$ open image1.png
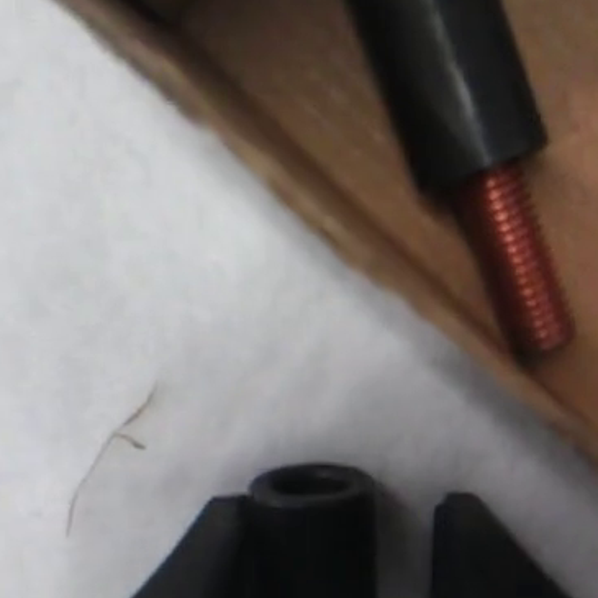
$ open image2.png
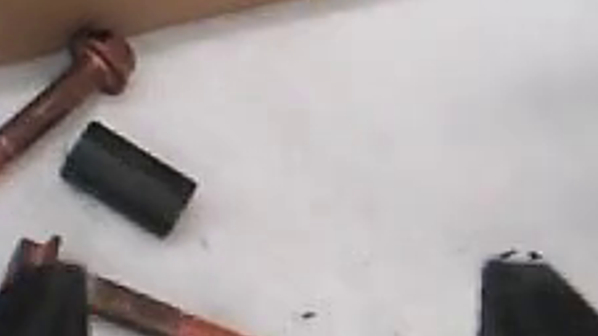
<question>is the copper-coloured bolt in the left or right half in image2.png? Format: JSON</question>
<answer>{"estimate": "left"}</answer>
